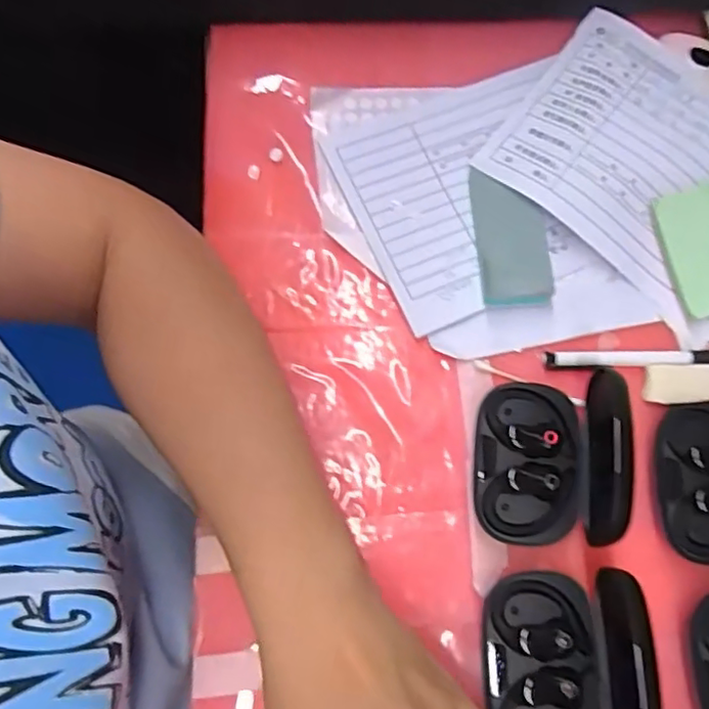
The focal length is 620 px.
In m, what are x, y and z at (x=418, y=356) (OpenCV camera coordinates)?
(0.039, 0.002, 0.366)

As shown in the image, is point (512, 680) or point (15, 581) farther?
point (512, 680)

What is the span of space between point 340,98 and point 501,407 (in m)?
0.226

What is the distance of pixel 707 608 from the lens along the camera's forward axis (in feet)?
0.953

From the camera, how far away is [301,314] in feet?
1.244

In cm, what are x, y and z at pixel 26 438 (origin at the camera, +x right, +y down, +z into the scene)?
(-11.8, 3.2, 24.7)

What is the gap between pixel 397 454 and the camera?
34.7 cm

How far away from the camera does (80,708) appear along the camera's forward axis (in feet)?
0.759

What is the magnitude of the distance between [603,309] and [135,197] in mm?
267

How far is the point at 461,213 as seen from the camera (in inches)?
15.42

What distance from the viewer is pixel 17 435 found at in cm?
24.4

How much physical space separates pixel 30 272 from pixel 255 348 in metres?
0.100

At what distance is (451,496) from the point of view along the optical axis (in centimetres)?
33.5

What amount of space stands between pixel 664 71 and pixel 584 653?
0.357 m

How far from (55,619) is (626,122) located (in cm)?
39.5

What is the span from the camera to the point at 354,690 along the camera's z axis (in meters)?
0.251

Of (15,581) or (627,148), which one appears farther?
(627,148)

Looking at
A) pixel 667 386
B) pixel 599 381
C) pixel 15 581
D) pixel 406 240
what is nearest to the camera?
pixel 15 581

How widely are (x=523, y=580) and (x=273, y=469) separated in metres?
0.139

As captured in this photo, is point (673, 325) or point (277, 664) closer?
point (277, 664)

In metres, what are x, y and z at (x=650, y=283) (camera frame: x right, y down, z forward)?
(0.183, -0.044, 0.368)

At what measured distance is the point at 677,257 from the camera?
1.196 ft

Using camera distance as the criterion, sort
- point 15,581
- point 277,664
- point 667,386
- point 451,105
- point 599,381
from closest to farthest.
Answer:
point 15,581 < point 277,664 < point 599,381 < point 667,386 < point 451,105
